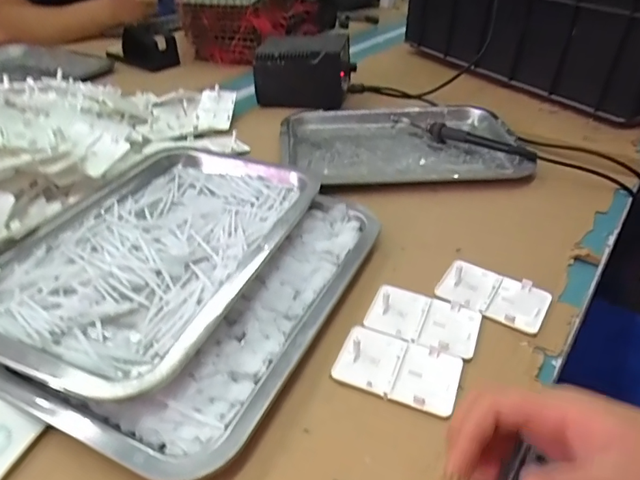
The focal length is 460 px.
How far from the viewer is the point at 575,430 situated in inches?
8.53

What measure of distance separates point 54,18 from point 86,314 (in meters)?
1.03

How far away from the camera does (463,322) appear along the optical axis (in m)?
0.37

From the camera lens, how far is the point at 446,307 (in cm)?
38.4

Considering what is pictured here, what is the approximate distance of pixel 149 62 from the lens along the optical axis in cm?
93.7

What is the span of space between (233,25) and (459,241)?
612mm

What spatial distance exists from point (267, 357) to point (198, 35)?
80.7 centimetres

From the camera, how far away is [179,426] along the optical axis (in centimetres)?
28.9

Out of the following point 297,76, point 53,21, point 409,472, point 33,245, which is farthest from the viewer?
point 53,21

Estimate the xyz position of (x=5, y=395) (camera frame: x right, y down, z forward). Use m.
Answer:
(-0.209, 0.103, 0.307)

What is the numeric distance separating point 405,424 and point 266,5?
85.1 centimetres

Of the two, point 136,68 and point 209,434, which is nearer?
point 209,434

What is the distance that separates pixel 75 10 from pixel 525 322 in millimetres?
1170

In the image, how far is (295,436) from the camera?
0.30m

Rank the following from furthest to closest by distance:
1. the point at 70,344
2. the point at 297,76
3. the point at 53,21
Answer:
the point at 53,21 → the point at 297,76 → the point at 70,344

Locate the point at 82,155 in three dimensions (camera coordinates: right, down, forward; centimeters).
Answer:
(-24.9, -8.9, 48.4)

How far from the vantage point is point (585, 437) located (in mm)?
212

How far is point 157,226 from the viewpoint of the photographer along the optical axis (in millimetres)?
443

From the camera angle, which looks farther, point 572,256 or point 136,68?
point 136,68

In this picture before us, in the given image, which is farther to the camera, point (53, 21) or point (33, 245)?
point (53, 21)

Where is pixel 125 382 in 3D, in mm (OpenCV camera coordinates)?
(-120, 88, 284)

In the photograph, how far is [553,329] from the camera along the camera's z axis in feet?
1.21
